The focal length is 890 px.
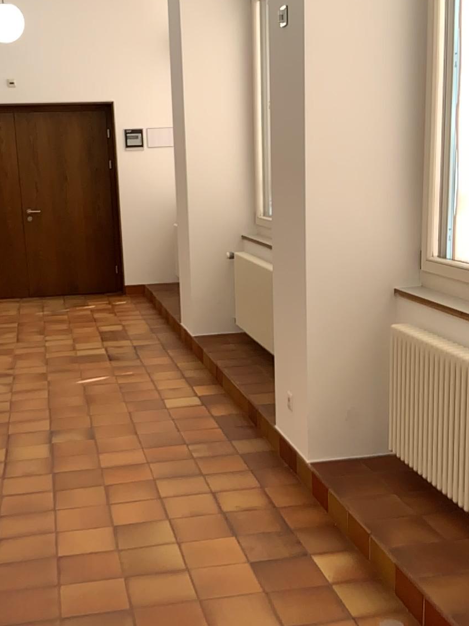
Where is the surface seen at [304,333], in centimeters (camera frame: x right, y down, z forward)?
(34, 10, 431)

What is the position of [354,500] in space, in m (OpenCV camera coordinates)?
(0.53, 0.82, 3.89)

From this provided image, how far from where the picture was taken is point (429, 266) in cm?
411

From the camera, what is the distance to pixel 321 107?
13.3 feet

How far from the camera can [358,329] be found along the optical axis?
4240 mm

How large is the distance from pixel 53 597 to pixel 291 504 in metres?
1.27

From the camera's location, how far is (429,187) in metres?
4.16

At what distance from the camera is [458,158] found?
4.22 metres

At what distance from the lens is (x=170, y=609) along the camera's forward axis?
10.2 feet

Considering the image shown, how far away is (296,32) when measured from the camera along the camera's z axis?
412 cm

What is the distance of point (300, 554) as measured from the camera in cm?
355

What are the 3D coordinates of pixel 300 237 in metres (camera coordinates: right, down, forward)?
(0.31, -0.36, 4.29)

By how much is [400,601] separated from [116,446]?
2211 mm

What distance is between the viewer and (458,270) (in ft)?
12.8
